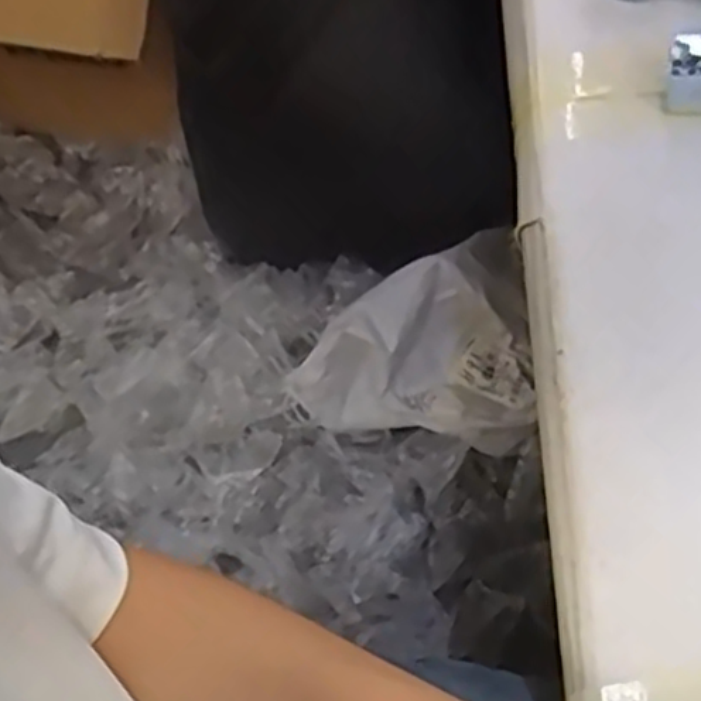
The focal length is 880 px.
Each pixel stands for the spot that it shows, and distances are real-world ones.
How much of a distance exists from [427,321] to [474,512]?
0.269 metres

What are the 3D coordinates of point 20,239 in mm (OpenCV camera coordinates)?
(-492, -156, 1500)

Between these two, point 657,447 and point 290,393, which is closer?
point 657,447

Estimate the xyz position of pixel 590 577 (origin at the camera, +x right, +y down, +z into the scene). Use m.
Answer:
(0.110, 0.104, 0.384)

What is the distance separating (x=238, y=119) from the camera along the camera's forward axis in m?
1.200

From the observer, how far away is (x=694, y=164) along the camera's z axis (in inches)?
19.70

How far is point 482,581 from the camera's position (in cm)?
110.1

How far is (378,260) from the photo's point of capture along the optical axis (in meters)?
1.199

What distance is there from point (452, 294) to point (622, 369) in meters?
0.769

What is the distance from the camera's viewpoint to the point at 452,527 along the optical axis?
1168 mm

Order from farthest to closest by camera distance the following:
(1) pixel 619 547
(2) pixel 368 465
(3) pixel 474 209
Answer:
(2) pixel 368 465
(3) pixel 474 209
(1) pixel 619 547

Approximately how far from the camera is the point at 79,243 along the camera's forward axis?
1.468 meters

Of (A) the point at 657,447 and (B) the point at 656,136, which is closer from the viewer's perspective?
(A) the point at 657,447

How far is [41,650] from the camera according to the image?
1.102 ft

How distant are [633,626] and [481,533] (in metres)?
0.799

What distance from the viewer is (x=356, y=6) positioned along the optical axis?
3.242ft

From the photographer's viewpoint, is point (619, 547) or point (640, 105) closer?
point (619, 547)

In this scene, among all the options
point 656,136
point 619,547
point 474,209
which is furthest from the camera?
point 474,209

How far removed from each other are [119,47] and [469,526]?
0.757 metres

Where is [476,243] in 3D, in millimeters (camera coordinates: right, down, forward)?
(183, -144, 1255)

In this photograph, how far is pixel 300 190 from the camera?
3.931 ft

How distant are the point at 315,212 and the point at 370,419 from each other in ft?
0.938

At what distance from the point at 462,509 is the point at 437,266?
1.068 ft
